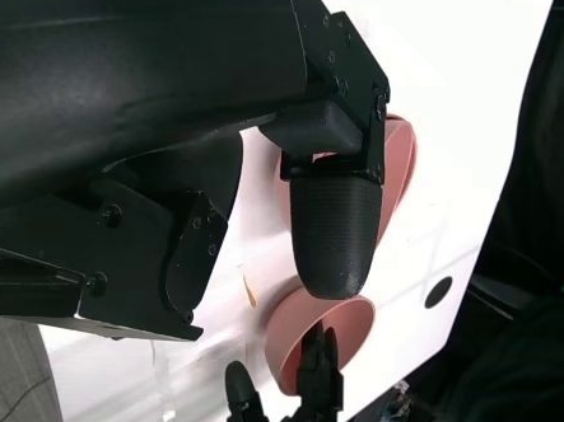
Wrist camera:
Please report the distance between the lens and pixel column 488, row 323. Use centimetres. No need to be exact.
About 94 cm from the camera.
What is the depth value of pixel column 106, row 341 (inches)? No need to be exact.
Pixel column 106, row 341 sits about 15 in away.
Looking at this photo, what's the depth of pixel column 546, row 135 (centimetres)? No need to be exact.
Looks like 88 cm.
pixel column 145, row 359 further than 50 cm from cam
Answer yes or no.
No.
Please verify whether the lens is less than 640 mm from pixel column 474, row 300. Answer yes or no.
No.
